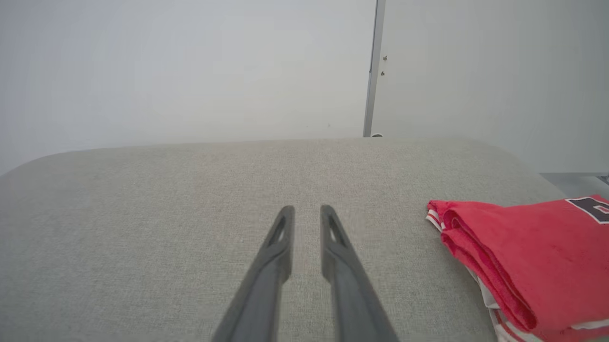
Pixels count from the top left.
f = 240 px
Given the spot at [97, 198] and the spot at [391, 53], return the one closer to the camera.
the spot at [97, 198]
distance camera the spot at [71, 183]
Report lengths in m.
0.389 m
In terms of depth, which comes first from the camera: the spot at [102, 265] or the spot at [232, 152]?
the spot at [102, 265]
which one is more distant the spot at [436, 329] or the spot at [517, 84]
the spot at [517, 84]
